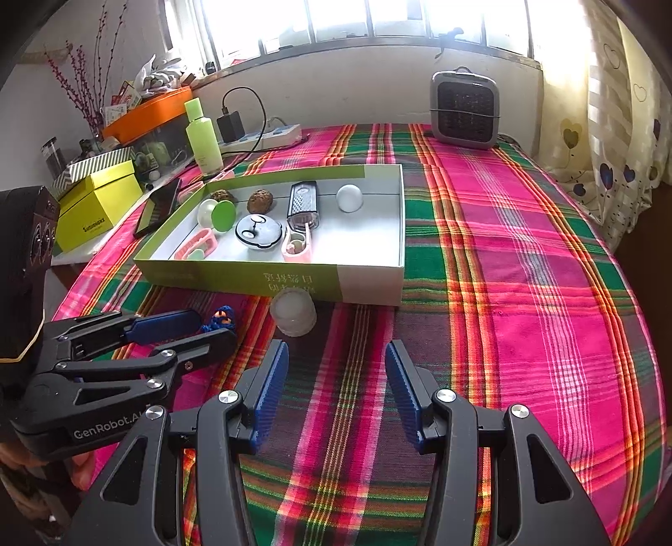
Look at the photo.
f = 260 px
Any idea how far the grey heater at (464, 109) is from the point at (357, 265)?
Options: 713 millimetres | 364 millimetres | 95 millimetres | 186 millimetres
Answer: 364 millimetres
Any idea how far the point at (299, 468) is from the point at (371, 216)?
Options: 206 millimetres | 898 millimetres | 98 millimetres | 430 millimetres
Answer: 206 millimetres
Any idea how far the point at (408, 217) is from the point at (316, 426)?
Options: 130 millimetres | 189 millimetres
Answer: 189 millimetres
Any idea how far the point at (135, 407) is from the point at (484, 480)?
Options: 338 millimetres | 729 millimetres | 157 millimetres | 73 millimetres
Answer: 157 millimetres
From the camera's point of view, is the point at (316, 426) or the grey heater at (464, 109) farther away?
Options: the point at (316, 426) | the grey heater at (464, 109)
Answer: the grey heater at (464, 109)
